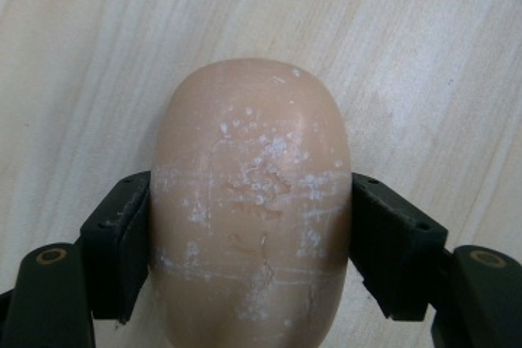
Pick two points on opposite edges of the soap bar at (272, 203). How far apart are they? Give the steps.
Physical span ~ 5.1 cm
Endpoints: (151, 203), (350, 203)
Span in the image = 350 - 151 = 199 px
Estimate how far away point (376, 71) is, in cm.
10.9
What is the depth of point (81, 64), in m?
0.110
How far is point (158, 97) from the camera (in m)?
0.110
